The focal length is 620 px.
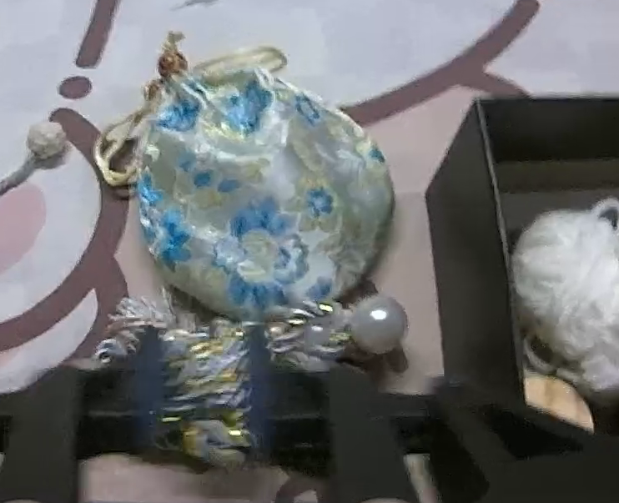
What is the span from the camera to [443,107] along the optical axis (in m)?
0.248

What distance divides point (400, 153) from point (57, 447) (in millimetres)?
195

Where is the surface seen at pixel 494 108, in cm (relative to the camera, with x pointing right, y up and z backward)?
(5.8, 4.2, -18.2)

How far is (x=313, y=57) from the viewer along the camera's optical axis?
0.834 ft

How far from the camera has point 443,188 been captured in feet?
0.704

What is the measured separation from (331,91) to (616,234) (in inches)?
4.99

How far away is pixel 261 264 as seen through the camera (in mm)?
200

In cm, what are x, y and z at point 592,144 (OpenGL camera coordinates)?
(10.7, 3.7, -21.3)

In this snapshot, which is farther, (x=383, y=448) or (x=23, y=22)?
(x=23, y=22)

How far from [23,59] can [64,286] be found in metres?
0.111

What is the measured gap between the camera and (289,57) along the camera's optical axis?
25.4 cm

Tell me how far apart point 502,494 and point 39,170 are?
226mm

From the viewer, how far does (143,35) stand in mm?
258

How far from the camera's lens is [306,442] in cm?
9.3

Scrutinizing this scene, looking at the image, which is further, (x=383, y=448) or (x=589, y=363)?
(x=589, y=363)

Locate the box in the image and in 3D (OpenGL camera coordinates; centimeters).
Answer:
(464,175), at (4.9, 2.3, -19.1)

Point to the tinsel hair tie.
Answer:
[205,384]

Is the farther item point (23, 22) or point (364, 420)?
point (23, 22)

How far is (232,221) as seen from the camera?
0.201 m
